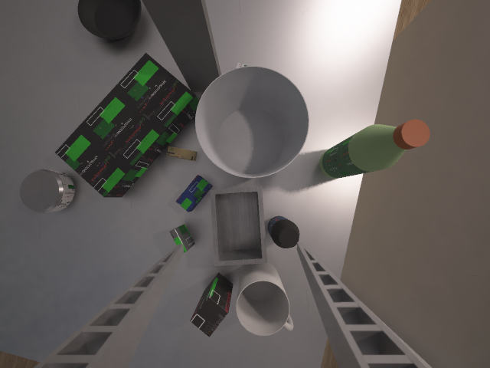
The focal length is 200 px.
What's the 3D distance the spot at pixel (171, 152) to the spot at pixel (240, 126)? 15.3 cm
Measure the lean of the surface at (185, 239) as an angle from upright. 1 deg
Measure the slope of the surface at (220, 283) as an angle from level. 90 deg
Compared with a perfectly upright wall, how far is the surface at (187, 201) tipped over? 90 deg
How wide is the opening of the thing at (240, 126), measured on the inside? 17.3 cm
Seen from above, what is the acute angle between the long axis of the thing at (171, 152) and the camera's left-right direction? 11 deg
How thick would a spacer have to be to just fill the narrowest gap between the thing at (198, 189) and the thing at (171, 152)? 3.3 cm
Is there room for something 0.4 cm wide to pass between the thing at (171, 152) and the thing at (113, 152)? Yes
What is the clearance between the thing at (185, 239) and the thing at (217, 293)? 7.4 cm
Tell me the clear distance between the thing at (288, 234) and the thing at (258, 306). 4.7 cm
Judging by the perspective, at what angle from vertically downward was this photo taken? 3 deg
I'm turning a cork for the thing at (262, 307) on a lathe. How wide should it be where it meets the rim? 7.9 cm
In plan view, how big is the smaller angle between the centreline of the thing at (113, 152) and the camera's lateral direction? 49 deg
